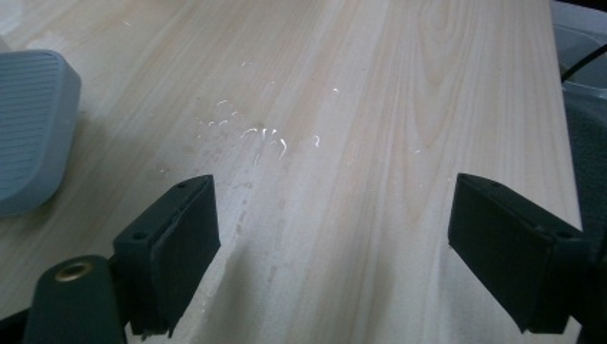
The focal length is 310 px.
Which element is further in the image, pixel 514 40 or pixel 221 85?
pixel 514 40

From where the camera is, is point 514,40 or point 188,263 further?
point 514,40

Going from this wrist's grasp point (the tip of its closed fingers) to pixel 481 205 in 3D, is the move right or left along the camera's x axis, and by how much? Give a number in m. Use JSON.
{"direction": "right", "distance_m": 0.036}

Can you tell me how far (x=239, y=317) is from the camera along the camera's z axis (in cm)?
11.1

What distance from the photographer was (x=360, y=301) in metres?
0.116

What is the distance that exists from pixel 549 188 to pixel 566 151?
0.091 feet

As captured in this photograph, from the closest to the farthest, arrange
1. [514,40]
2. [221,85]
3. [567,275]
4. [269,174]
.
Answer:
[567,275]
[269,174]
[221,85]
[514,40]

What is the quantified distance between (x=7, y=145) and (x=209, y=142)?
0.070 meters

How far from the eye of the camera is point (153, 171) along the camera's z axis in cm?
13.6

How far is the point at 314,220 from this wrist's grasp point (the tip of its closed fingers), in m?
0.022

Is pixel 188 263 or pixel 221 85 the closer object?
pixel 188 263

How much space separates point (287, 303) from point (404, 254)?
0.166 feet

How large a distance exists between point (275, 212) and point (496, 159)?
0.110m

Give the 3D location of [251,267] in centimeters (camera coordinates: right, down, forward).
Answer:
(-2.0, 3.6, 11.9)

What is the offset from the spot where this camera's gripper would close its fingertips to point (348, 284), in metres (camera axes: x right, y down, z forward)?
(0.008, 0.035, 0.005)

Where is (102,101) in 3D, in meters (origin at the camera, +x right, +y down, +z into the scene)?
(-0.100, -0.035, 0.153)

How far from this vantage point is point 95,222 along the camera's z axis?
124 mm

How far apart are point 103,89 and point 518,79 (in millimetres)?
229

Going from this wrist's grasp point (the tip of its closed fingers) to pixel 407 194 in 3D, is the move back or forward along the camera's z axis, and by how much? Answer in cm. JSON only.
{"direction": "forward", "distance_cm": 2.5}

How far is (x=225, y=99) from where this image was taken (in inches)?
6.25

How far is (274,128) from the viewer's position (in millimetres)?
152

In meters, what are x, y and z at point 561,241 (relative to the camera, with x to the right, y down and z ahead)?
(0.049, 0.013, 0.059)

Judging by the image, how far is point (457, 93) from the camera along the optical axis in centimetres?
17.1

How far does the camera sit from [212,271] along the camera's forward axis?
0.118 m

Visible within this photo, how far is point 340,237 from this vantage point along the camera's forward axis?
0.418ft

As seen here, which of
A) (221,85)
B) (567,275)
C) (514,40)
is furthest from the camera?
(514,40)

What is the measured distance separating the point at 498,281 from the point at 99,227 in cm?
13.7
